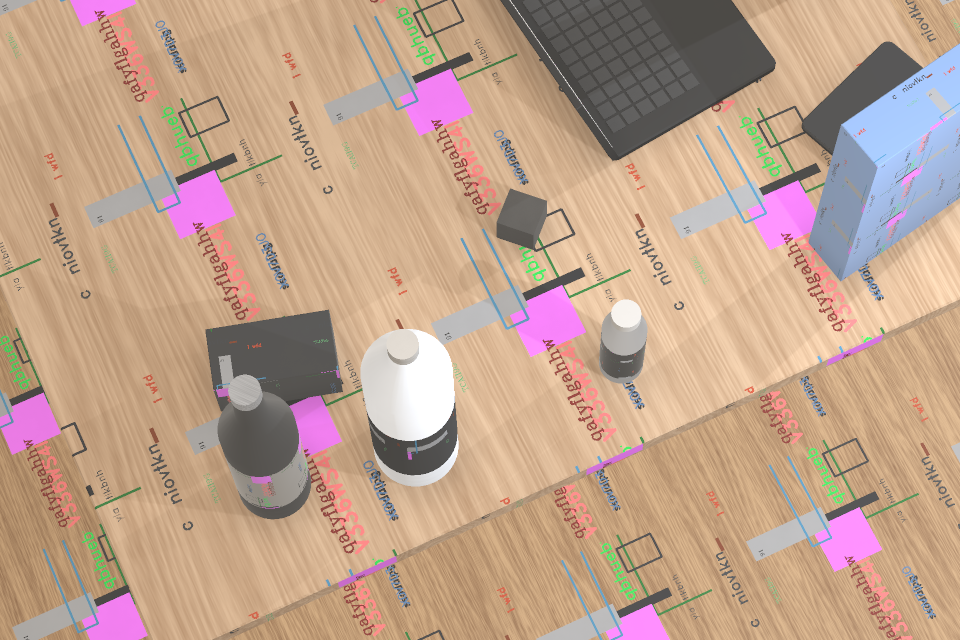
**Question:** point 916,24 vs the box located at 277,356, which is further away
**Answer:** Looking at point 916,24 and the box located at 277,356, the one further back is point 916,24.

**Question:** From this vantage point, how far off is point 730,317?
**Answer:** The distance from the camera to point 730,317 comes out to 2.67 m.

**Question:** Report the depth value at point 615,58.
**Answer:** The camera is separated from point 615,58 by 2.76 m.

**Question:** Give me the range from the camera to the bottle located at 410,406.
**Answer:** Looking through the camera, the bottle located at 410,406 is about 2.38 m away.

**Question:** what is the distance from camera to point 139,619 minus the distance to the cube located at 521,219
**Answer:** The depth gap between the cube located at 521,219 and the farther point 139,619 is 0.58 m.

